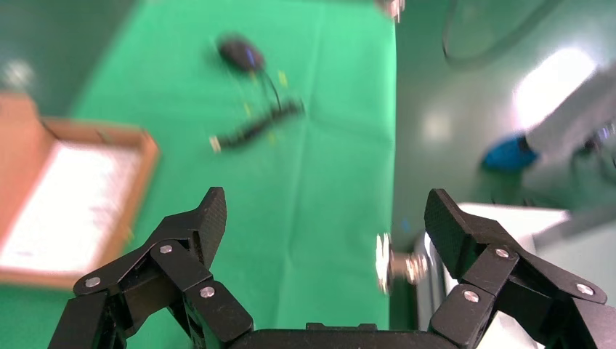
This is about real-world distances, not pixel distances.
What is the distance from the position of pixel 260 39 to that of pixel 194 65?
150mm

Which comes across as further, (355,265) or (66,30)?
(66,30)

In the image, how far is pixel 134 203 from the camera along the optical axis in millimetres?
471

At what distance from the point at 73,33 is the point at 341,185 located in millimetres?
670

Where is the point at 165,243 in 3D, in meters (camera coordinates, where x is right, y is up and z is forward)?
(-0.049, -0.023, 0.108)

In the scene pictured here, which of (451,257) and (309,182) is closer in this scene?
(451,257)

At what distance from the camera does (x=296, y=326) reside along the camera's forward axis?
1.346ft

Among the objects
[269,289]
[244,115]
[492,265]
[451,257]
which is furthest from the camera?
[244,115]

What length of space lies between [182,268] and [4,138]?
0.589m

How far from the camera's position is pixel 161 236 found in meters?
0.114

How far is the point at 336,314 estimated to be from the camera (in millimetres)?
417

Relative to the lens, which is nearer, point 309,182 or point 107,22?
point 309,182

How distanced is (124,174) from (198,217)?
44.7 centimetres

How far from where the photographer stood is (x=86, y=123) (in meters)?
0.551

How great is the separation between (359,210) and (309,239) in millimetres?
91

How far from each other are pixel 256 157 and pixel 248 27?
1.102 feet

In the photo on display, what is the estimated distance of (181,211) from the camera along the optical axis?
0.478 m

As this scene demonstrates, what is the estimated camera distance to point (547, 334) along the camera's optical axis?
98 mm

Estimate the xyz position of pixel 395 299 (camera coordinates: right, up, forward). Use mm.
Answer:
(119, -167, 432)

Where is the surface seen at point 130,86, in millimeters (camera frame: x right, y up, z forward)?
(-339, 175, 596)

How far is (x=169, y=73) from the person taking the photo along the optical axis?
24.21 inches

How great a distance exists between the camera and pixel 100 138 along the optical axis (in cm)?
52.2

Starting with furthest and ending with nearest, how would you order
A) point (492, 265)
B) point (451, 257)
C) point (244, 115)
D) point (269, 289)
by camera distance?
point (244, 115) → point (269, 289) → point (451, 257) → point (492, 265)
